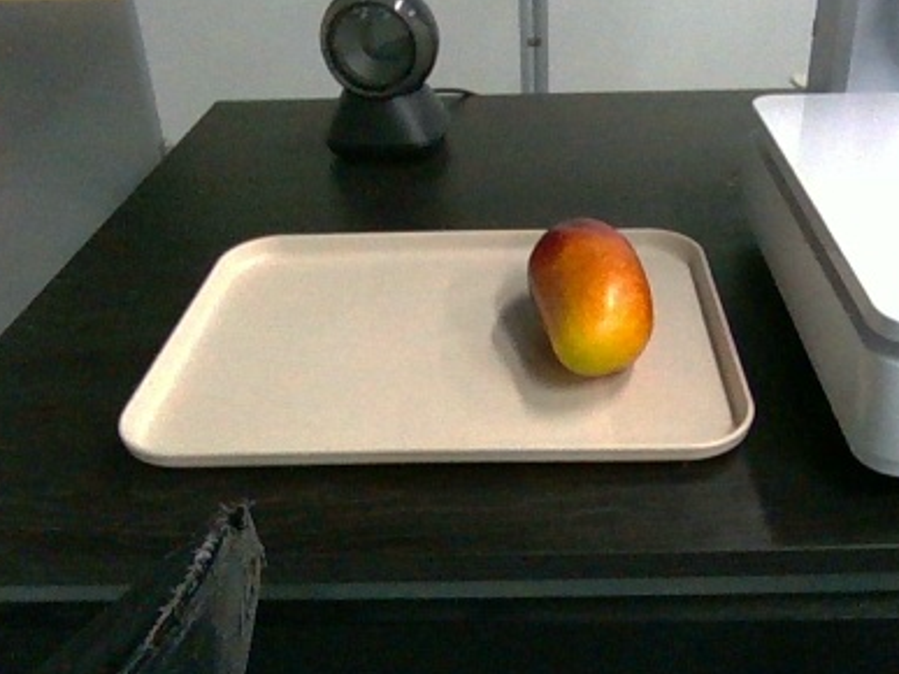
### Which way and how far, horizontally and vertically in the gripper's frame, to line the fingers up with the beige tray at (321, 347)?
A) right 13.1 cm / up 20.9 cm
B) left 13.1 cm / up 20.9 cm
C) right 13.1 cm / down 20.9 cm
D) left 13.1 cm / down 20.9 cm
D)

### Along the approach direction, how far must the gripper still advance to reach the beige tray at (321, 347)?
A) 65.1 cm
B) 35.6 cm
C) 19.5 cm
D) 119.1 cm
B)

